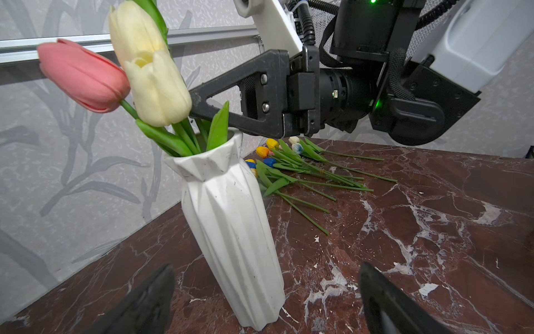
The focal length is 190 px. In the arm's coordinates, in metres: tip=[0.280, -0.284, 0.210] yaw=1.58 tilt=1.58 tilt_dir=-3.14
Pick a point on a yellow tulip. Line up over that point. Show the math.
Yellow tulip: pixel (162, 98)
Where the gripper would land: below the image
Offset right in the image ~ -0.049 m
Offset up in the image ~ 0.066 m
Image right, in the arm's axes = (cos(yaw), sin(yaw)) = (cos(1.58), sin(1.58)) = (-0.009, 1.000)
Image up, in the arm's axes = (-sin(yaw), cos(yaw)) = (-1.000, -0.009)
Move = offset right * image right + offset up * image up = -0.049 * (-0.009, 1.000) + 0.066 * (-1.000, -0.009) = (-0.066, -0.050) m
New position = tip + move = (0.280, -0.284) + (-0.066, -0.050) = (0.214, -0.334) m
Distance to move = sqrt((-0.066)**2 + (-0.050)**2) = 0.083 m
Lined up to begin with (within 0.02 m)? 0.083 >= 0.02, so no
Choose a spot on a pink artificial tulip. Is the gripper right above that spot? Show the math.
Pink artificial tulip: pixel (93, 81)
Where the gripper would land: below the image
Offset right in the image ~ -0.087 m
Offset up in the image ~ 0.068 m
Image right, in the arm's axes = (cos(yaw), sin(yaw)) = (cos(1.58), sin(1.58)) = (-0.009, 1.000)
Image up, in the arm's axes = (-sin(yaw), cos(yaw)) = (-1.000, -0.009)
Move = offset right * image right + offset up * image up = -0.087 * (-0.009, 1.000) + 0.068 * (-1.000, -0.009) = (-0.067, -0.088) m
New position = tip + move = (0.280, -0.284) + (-0.067, -0.088) = (0.213, -0.372) m
Distance to move = sqrt((-0.067)**2 + (-0.088)**2) = 0.111 m
Lined up (within 0.02 m)? 0.111 >= 0.02, so no
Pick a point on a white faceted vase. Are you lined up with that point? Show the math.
White faceted vase: pixel (223, 208)
Where the gripper would land: below the image
Offset right in the image ~ -0.037 m
Offset up in the image ~ 0.070 m
Image right, in the arm's axes = (cos(yaw), sin(yaw)) = (cos(1.58), sin(1.58)) = (-0.009, 1.000)
Image up, in the arm's axes = (-sin(yaw), cos(yaw)) = (-1.000, -0.009)
Move = offset right * image right + offset up * image up = -0.037 * (-0.009, 1.000) + 0.070 * (-1.000, -0.009) = (-0.070, -0.038) m
New position = tip + move = (0.280, -0.284) + (-0.070, -0.038) = (0.210, -0.322) m
Distance to move = sqrt((-0.070)**2 + (-0.038)**2) = 0.080 m
Lined up (within 0.02 m)? 0.080 >= 0.02, so no
